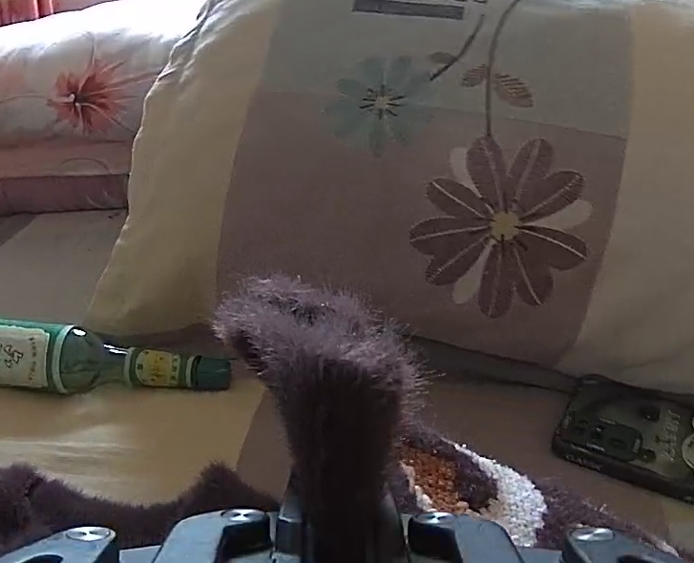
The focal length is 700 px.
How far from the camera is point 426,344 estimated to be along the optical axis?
20.90 inches

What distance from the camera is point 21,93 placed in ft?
2.365

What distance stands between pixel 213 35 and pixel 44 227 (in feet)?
1.224

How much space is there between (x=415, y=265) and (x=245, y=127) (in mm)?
161

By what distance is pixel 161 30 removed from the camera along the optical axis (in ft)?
2.408

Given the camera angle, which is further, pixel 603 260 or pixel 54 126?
pixel 54 126

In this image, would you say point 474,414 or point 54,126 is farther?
point 54,126

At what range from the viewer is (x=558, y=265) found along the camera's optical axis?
0.451 m

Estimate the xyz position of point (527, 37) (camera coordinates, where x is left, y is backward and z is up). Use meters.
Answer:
(-0.127, -0.469, 0.172)

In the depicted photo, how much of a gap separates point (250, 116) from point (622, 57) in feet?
0.888

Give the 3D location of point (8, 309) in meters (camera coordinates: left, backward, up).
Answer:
(0.320, -0.618, -0.024)

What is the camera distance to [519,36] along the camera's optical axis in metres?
0.470

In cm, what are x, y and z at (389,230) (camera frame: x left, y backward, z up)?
(-2.9, -48.4, 3.5)

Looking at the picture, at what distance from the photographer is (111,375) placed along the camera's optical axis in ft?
1.672

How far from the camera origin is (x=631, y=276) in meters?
0.439

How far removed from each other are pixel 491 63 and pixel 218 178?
0.698 ft

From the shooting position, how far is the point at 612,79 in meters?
0.447

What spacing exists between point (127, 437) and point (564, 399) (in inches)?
12.15

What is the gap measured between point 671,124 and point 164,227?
0.374 meters

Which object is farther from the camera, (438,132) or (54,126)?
(54,126)

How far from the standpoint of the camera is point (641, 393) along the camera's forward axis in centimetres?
46.9
